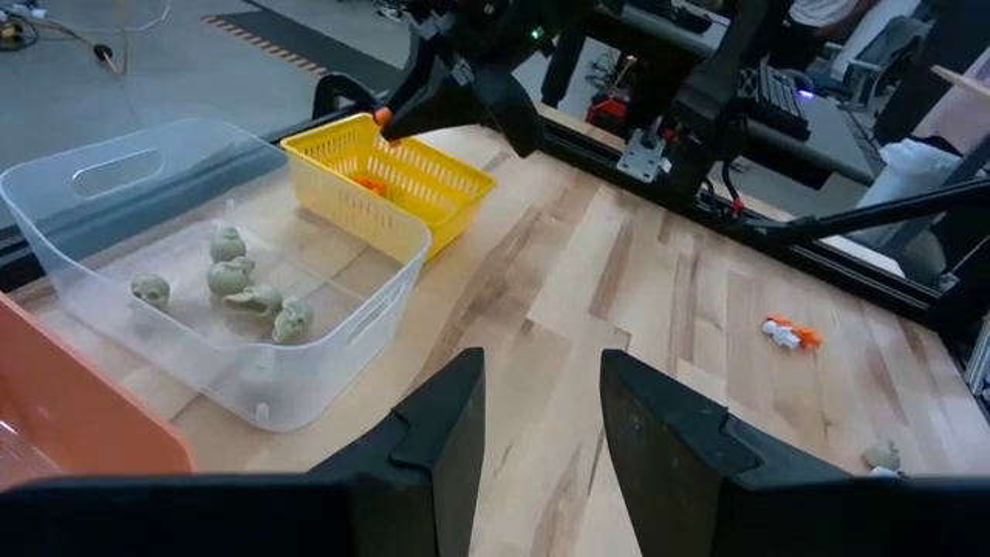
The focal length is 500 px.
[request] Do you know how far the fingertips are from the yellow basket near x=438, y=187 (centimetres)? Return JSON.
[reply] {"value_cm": 38.6}
